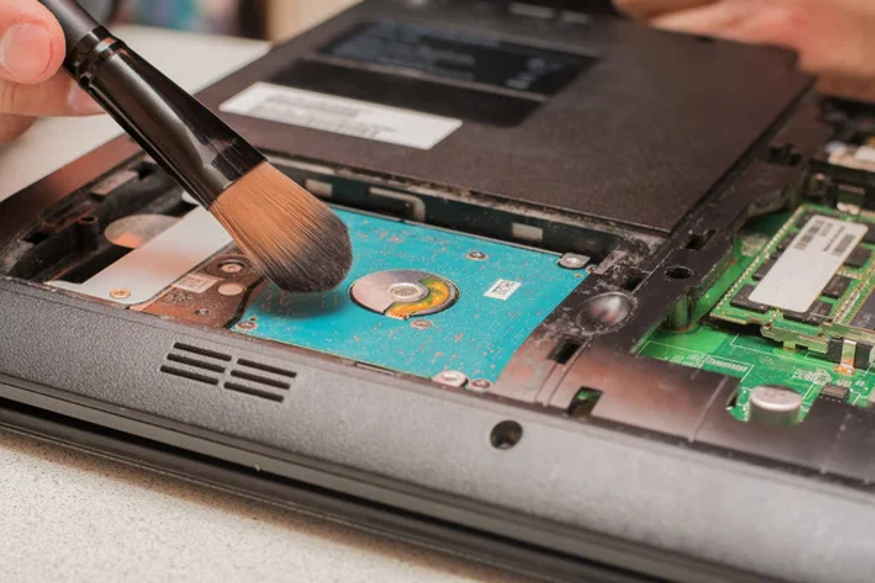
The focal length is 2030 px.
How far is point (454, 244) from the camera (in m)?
0.582
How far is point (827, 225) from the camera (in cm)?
59.8
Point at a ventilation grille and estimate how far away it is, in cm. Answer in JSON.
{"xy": [228, 372], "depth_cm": 50.9}
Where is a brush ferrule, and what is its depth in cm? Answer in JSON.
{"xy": [162, 117], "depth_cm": 54.5}
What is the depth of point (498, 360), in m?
0.517
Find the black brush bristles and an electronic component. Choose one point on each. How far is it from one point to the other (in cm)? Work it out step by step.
Black brush bristles: at (286, 231), depth ≈ 54.0 cm
Electronic component: at (420, 300), depth ≈ 54.5 cm
Gap in the image plane ≈ 4.0 cm
Depth gap = 54.5 − 54.0 = 0.5 cm
Total distance = √(gap in the image plane² + depth gap²) = √(4.0² + 0.5²) = 4.0 cm
